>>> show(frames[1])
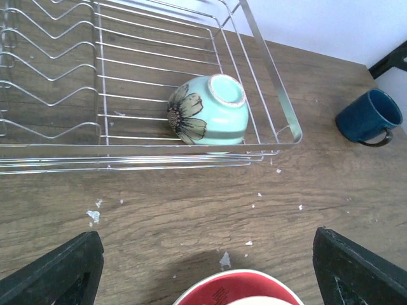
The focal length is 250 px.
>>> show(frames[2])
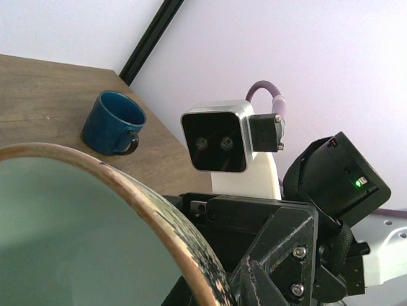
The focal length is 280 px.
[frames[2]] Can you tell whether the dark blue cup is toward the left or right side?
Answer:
left
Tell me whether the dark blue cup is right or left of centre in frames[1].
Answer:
right
